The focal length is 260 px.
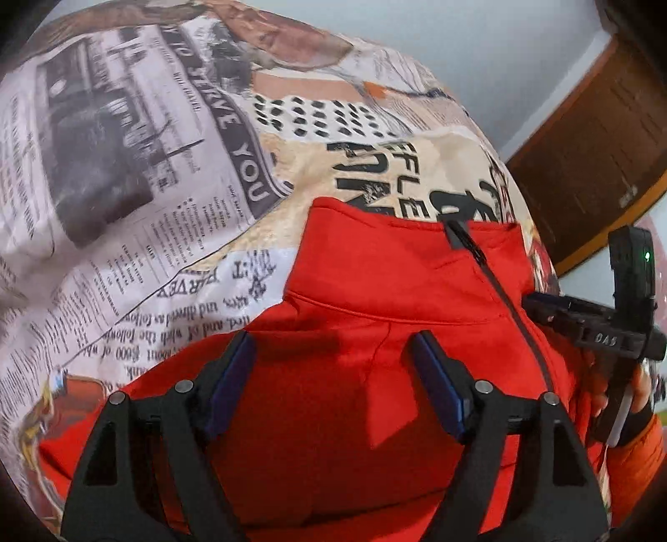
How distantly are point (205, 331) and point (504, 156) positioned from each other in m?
2.190

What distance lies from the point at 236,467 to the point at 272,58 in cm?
30.5

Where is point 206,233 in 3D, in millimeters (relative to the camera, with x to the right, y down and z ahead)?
(-74, -20, 133)

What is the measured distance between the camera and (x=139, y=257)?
110 mm

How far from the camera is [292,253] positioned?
5.63 inches

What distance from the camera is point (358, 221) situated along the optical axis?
0.433 feet

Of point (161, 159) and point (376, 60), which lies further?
point (376, 60)

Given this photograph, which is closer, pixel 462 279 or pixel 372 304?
pixel 372 304

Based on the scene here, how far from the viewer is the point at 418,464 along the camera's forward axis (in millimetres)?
75

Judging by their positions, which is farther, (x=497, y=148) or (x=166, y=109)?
(x=497, y=148)

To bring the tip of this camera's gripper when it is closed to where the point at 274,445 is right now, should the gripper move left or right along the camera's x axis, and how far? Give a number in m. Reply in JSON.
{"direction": "left", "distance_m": 0.022}

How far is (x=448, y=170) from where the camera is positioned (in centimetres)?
18.9

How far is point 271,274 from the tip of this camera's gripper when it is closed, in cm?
4.7

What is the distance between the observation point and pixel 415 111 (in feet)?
0.748

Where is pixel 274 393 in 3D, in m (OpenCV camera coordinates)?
(-0.024, 0.050, 0.092)

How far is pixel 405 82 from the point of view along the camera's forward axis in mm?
258

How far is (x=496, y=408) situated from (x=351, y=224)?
10.7 centimetres

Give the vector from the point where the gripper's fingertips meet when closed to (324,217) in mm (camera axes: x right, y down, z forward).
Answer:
(-4, -62, 1)

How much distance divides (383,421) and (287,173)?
0.156 m

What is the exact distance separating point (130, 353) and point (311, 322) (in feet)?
0.340

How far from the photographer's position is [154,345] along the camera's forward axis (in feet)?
0.349

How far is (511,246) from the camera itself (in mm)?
183

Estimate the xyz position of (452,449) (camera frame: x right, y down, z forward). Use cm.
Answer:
(4.9, 7.5, 7.8)

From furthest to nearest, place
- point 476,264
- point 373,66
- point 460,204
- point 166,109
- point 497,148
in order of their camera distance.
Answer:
1. point 497,148
2. point 373,66
3. point 460,204
4. point 476,264
5. point 166,109

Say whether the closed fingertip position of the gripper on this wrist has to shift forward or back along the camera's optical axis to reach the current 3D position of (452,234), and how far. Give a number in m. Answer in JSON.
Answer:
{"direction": "forward", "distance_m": 0.034}

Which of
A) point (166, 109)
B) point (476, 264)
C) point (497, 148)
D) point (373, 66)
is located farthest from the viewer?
point (497, 148)

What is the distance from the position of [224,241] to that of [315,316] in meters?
0.072
